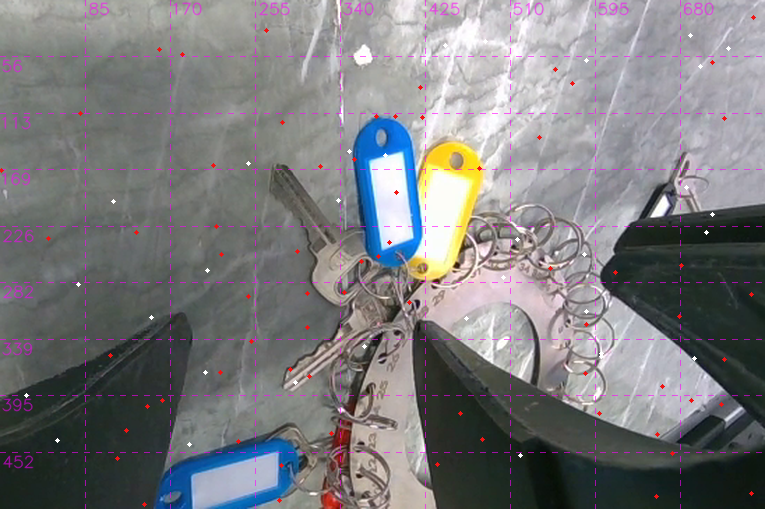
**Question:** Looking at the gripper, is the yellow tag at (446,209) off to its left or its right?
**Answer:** right

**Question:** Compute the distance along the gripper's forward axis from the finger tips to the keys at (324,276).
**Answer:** 2.8 centimetres

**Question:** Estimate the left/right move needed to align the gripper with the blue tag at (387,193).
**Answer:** right by 2.7 centimetres

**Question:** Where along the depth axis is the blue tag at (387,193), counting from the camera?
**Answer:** 17.6 centimetres

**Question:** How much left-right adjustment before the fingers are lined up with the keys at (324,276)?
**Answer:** right by 0.7 centimetres

